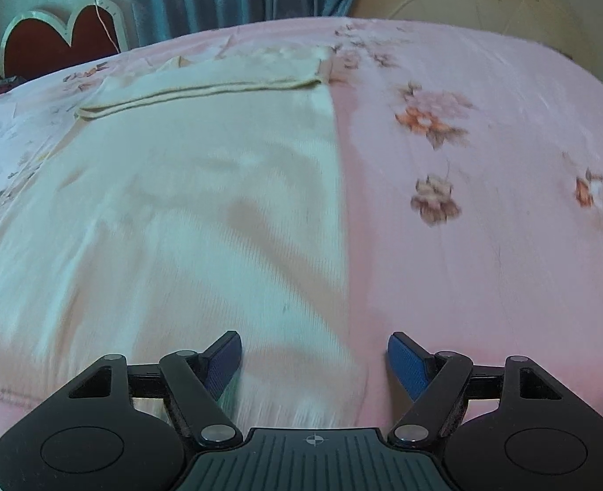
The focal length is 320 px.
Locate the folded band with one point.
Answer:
(210, 85)

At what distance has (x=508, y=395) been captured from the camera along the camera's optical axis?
0.061 m

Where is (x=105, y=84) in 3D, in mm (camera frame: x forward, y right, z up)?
(468, -357, 294)

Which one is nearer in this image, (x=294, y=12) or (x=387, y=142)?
(x=387, y=142)

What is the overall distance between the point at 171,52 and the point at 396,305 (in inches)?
25.98

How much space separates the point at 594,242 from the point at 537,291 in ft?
0.353

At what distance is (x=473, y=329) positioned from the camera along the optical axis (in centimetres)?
16.8

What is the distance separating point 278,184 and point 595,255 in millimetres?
277

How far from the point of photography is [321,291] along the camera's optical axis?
185 mm

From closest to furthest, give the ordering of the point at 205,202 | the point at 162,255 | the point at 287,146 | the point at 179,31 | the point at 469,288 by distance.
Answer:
the point at 469,288 → the point at 162,255 → the point at 205,202 → the point at 287,146 → the point at 179,31

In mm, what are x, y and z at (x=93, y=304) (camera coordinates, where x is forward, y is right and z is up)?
(181, -136, -37)

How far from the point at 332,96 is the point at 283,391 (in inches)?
13.31

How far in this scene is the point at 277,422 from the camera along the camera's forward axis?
0.454ft

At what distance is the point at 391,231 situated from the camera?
21.9cm

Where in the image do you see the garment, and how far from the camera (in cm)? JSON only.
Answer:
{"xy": [182, 217], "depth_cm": 22.9}

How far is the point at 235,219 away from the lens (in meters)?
0.225

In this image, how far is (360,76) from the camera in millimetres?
418

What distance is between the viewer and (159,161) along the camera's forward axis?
0.289m

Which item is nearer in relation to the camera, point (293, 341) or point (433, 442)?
point (433, 442)
